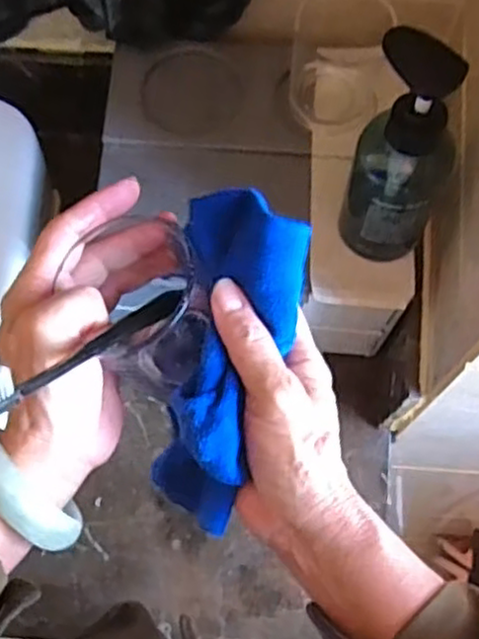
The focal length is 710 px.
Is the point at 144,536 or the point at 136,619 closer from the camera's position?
the point at 136,619

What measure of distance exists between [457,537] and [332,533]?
0.962 m

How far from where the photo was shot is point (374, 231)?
510 mm

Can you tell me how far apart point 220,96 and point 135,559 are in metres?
0.390

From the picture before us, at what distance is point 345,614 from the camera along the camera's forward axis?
0.308m

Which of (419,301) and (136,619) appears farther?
(419,301)

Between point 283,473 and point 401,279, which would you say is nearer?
point 283,473

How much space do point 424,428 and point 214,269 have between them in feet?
1.098

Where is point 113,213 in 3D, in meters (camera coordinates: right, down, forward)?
(-0.063, -0.052, 0.357)

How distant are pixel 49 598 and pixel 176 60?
456mm

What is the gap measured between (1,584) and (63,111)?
0.488 meters

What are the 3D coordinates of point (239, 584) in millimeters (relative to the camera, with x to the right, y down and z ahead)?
(0, 221, 575)

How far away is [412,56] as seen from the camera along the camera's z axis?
1.385ft

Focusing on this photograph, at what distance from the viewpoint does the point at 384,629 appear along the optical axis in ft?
0.974

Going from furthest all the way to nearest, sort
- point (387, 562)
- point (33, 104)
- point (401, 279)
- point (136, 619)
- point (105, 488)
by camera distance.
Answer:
point (33, 104), point (105, 488), point (401, 279), point (136, 619), point (387, 562)

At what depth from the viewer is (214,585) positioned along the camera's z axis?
0.574 metres

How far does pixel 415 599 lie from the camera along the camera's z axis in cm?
29.6

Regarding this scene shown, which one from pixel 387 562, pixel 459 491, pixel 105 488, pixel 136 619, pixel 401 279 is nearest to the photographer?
pixel 387 562

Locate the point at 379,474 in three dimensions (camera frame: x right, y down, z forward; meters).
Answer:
(0.123, 0.136, 0.617)

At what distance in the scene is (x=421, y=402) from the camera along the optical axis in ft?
1.788

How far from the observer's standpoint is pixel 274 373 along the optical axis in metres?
0.318

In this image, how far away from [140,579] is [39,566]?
3.36 inches

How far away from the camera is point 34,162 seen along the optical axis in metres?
0.609
